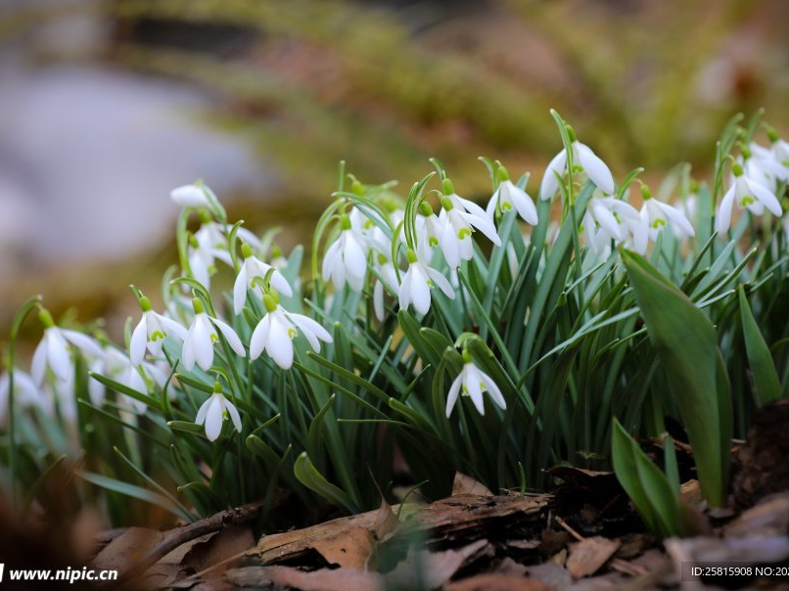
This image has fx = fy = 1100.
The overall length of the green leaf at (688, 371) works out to 10.3 cm.
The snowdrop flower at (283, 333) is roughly 3.2 cm across.
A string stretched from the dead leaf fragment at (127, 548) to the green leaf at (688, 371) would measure 26.3 cm.
